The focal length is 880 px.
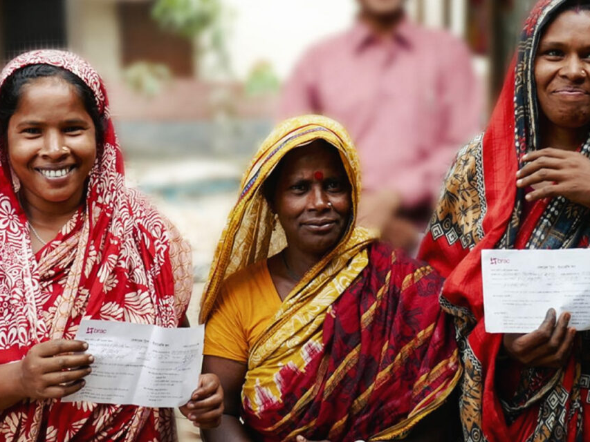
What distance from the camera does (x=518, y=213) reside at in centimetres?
288

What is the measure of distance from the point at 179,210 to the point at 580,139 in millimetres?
3948

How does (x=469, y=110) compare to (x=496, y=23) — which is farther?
(x=496, y=23)

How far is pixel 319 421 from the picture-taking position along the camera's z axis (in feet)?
9.66

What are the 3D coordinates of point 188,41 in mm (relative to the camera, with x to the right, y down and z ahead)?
(-725, -1223, 6010)

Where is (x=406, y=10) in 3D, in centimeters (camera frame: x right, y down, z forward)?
(52, -98, 407)

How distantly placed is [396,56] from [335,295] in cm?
136

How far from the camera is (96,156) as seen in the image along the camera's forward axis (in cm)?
305

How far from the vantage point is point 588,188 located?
269cm

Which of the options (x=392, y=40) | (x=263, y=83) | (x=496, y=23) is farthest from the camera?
(x=263, y=83)

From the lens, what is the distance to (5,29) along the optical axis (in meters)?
6.16

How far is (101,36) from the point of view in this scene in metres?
6.02

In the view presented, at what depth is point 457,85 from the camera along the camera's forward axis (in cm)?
398

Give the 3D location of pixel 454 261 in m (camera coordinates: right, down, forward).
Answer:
(0.57, 0.14, 3.12)

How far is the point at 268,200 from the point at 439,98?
113 centimetres

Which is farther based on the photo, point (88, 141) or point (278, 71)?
point (278, 71)

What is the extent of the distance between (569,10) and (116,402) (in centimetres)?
190

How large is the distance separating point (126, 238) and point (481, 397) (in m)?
1.31

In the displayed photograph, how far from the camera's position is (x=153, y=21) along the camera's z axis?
19.6ft

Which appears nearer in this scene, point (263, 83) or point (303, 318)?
point (303, 318)

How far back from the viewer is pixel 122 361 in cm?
271

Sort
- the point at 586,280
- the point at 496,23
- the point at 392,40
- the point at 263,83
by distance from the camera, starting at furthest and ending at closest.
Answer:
the point at 263,83 > the point at 496,23 > the point at 392,40 > the point at 586,280

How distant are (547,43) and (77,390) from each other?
1.84 metres
